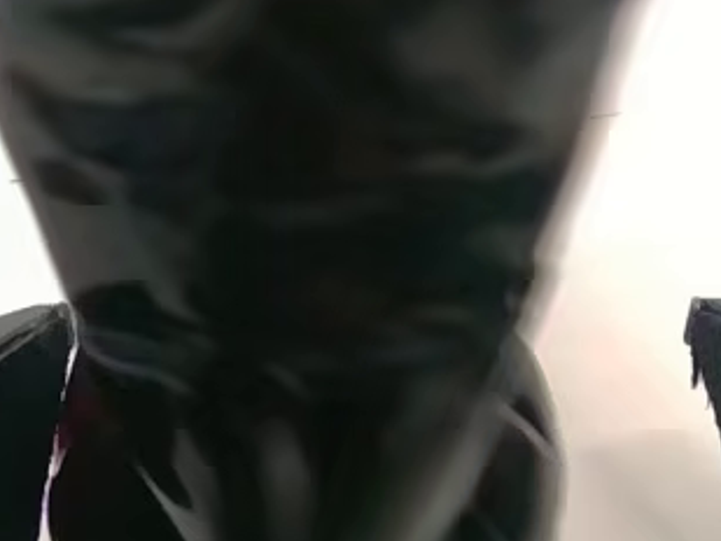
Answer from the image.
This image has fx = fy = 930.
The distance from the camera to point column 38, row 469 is 3 inches.
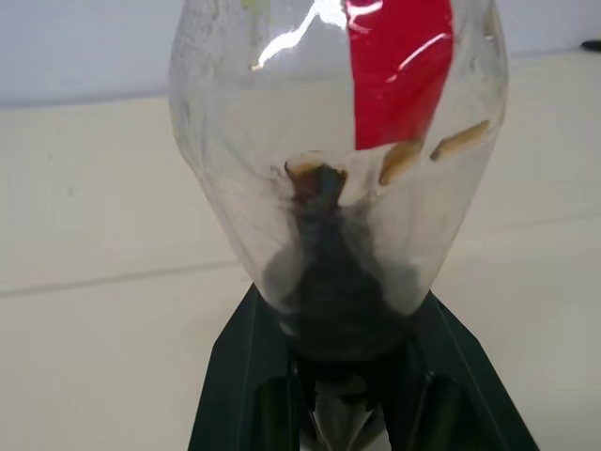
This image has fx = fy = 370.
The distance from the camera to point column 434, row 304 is 3 inches.
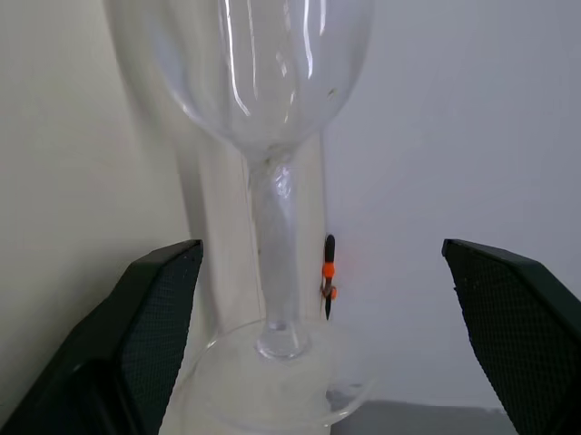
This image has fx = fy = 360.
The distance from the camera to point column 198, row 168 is 5 inches.
